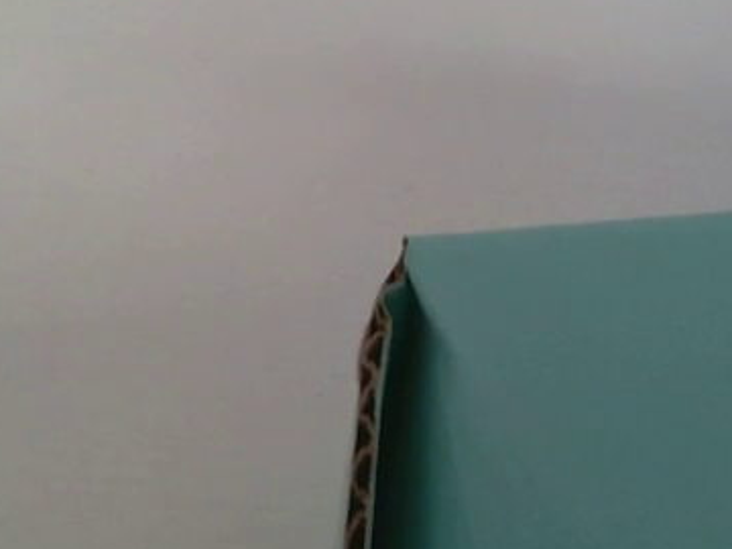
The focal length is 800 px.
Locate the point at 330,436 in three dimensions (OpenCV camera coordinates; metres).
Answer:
(-0.006, 0.029, 0.142)

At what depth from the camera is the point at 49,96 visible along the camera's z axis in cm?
15.5

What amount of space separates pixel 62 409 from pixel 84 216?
37 mm

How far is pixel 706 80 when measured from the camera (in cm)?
19.0

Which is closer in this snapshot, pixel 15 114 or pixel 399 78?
pixel 15 114

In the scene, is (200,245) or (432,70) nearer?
(200,245)

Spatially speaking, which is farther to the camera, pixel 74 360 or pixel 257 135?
pixel 257 135

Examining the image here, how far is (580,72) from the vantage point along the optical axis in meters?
0.18

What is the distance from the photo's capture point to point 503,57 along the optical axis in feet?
0.59

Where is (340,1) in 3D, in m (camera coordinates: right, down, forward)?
(-0.006, -0.059, 0.177)

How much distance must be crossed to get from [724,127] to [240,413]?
0.13 metres

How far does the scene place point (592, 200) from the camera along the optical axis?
172 millimetres

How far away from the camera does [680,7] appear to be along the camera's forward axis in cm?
19.7

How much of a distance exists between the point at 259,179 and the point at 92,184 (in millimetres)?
32

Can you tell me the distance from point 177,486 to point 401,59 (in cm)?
10.0

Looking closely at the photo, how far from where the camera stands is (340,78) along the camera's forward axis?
170 millimetres

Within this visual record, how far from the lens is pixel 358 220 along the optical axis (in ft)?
0.52

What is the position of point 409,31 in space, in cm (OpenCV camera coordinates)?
(0.9, -5.3, 17.8)

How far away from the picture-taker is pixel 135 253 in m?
0.15

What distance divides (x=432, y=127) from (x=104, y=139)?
2.62 inches

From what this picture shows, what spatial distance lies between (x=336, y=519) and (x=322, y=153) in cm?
7.2
